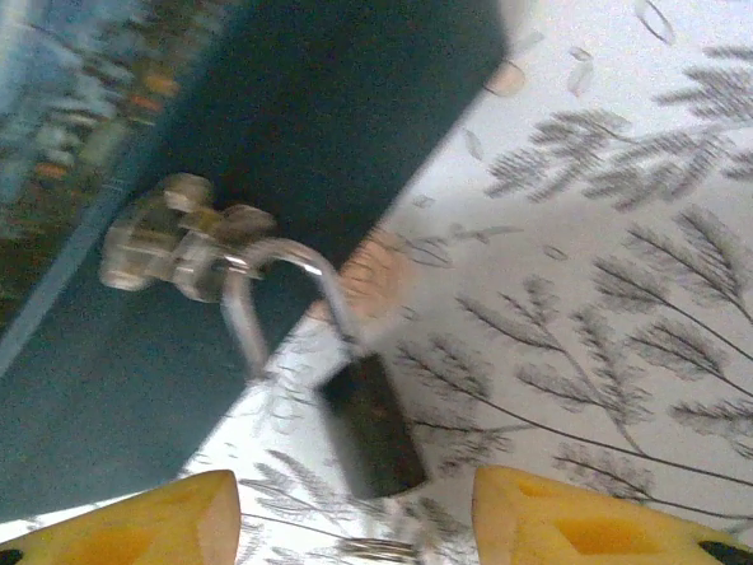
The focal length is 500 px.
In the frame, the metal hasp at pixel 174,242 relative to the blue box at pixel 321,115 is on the left.
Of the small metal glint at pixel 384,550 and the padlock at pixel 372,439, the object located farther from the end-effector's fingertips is the small metal glint.
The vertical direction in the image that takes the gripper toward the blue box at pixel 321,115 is up.
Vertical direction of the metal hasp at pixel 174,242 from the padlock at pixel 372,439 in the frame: up
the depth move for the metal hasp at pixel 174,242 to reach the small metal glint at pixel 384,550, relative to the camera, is farther
